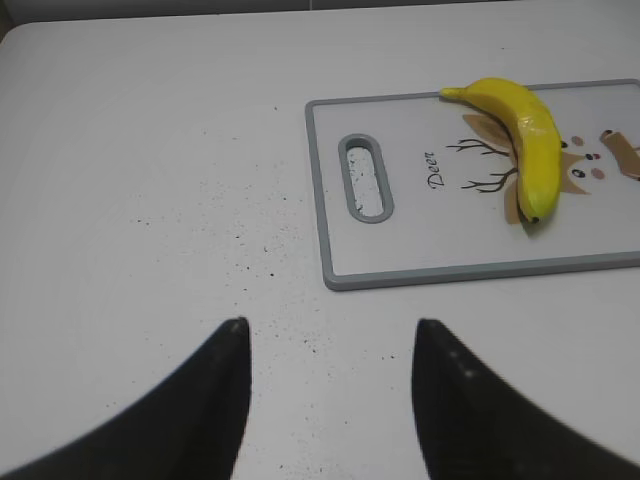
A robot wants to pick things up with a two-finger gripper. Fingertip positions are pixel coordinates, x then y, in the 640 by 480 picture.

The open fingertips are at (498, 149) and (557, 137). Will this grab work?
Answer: Yes

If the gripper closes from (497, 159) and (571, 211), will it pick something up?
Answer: Yes

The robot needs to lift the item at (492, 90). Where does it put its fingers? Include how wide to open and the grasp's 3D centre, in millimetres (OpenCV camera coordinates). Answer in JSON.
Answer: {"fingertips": [[478, 127], [556, 116]], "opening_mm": 79, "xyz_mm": [190, -97, 476]}

